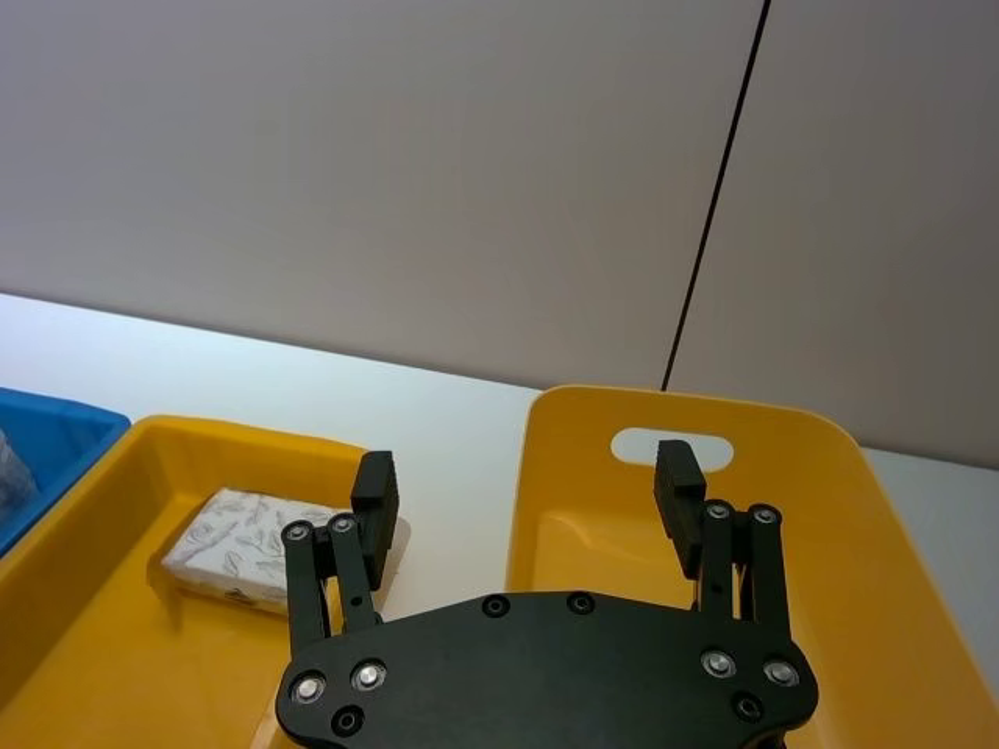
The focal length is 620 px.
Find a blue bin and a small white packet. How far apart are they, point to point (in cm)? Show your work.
Blue bin: pixel (60, 436), depth ≈ 41.0 cm
Small white packet: pixel (227, 557), depth ≈ 35.9 cm
Difference in the image plane ≈ 15.2 cm
Depth difference = 41.0 - 35.9 = 5.1 cm
Straight-line distance = sqrt(difference in the image plane^2 + depth difference^2) = sqrt(15.2^2 + 5.1^2) = 16.0 cm
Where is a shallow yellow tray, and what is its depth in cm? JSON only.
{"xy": [899, 682], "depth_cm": 30.4}
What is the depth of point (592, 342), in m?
0.544
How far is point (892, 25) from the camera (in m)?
0.369
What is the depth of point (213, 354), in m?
0.574
